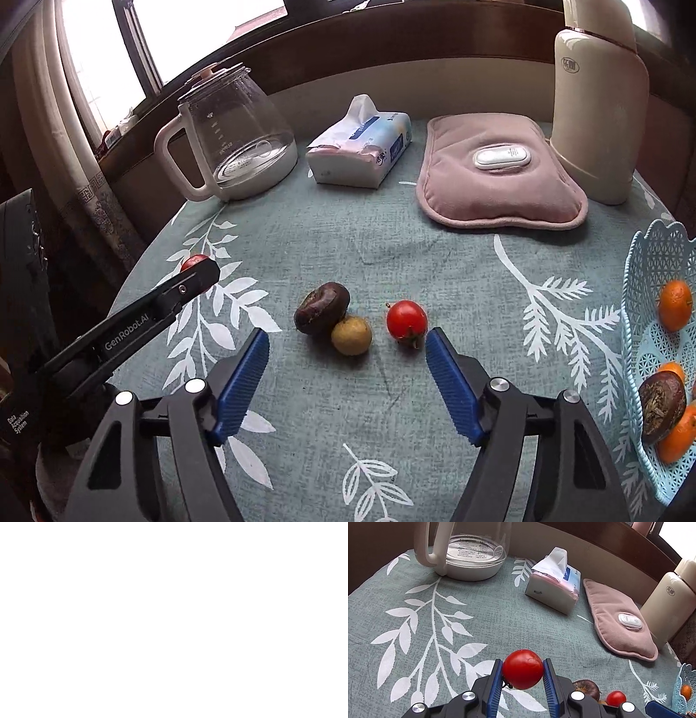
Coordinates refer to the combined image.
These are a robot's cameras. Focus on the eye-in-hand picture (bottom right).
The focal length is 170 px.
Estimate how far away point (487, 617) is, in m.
0.23
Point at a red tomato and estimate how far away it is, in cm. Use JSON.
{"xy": [522, 668], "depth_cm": 10.8}
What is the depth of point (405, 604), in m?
0.19
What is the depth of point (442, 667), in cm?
15.7
